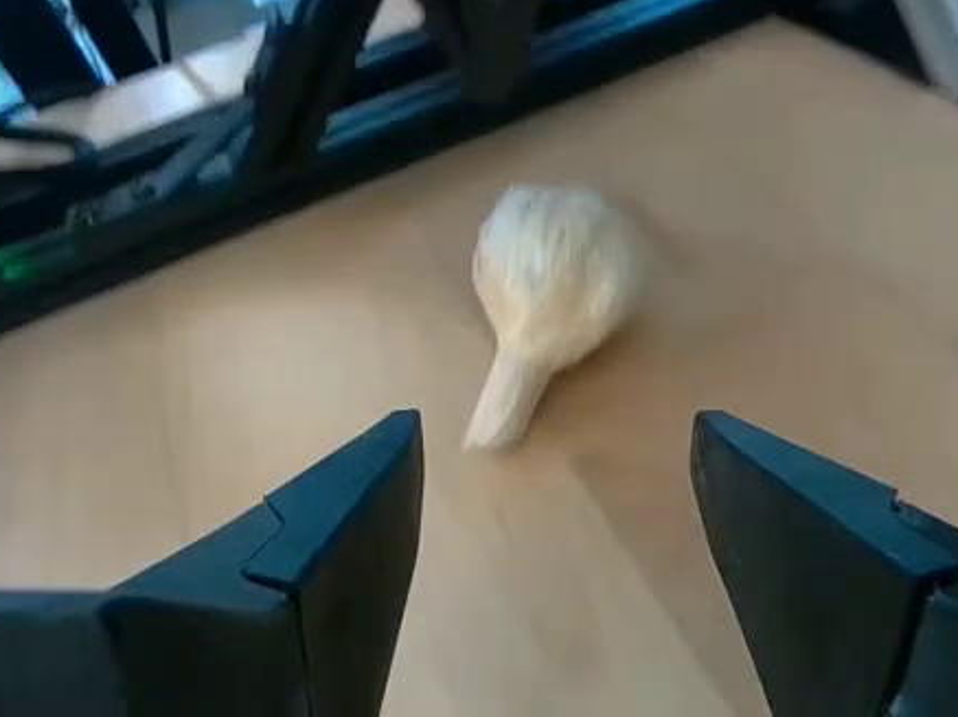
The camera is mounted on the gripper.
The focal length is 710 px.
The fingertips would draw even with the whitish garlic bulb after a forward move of 0.071 m.
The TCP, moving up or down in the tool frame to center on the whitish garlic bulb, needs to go 0.009 m up.
